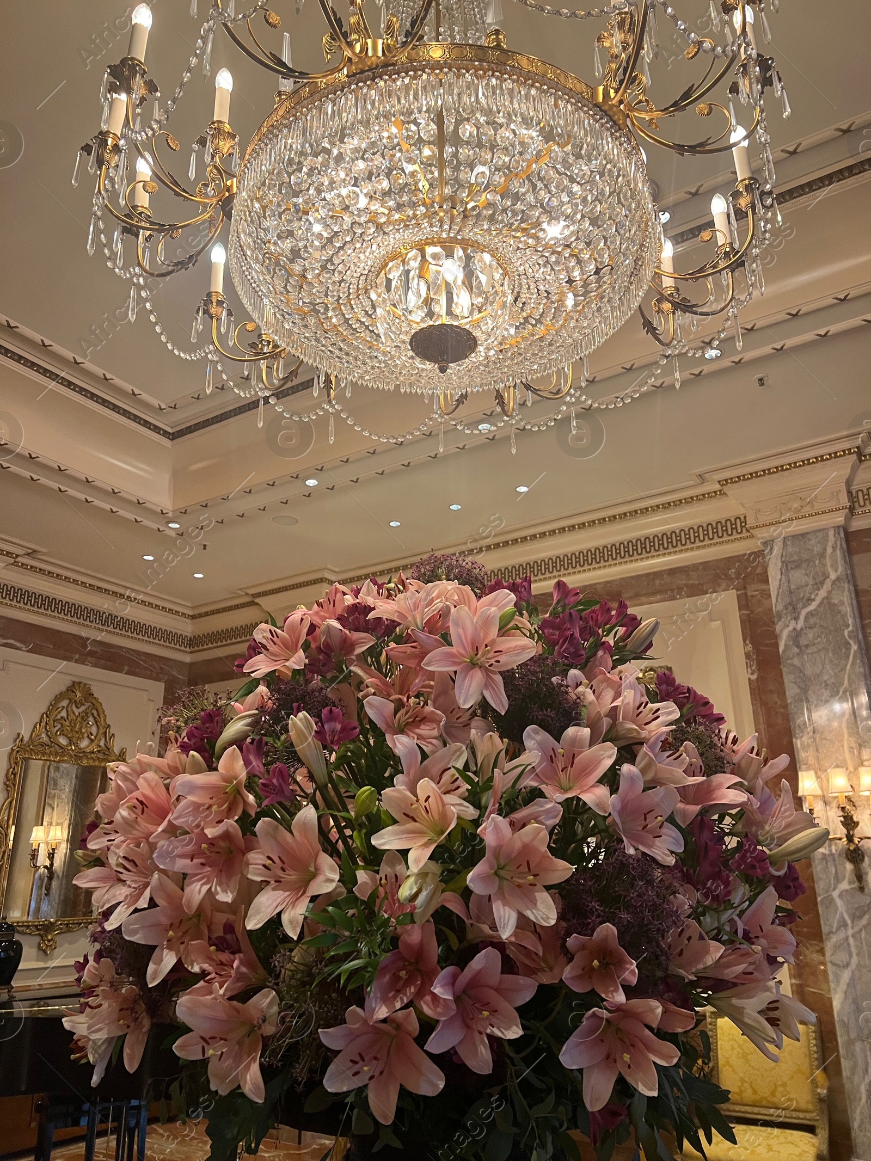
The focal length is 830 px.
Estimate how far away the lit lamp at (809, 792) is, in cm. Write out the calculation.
Edge pixels: (811, 770), (811, 814)
Actual size ≈ 23.8 cm
Size in the image = 814 - 770 = 44 px
Depth = focal length * actual size / size in the image = 830 * 23.8 / 44 = 449.0 cm
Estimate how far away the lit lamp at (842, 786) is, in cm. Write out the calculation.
Edge pixels: (831, 767), (845, 806)
Actual size ≈ 21.6 cm
Size in the image = sqrt((845 - 831)^2 + (806 - 767)^2) = 41 px
Depth = focal length * actual size / size in the image = 830 * 21.6 / 41 = 437.3 cm
